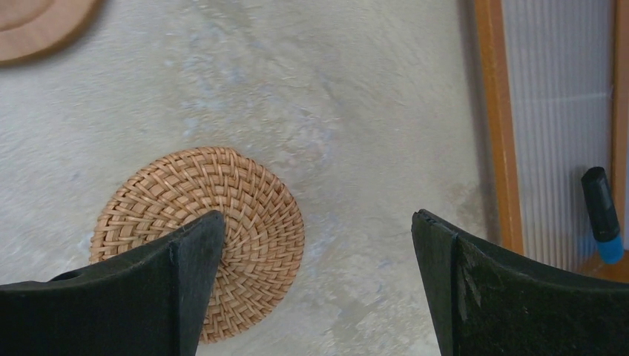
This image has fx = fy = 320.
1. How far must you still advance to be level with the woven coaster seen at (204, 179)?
1.2 centimeters.
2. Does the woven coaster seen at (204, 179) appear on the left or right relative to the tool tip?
Left.
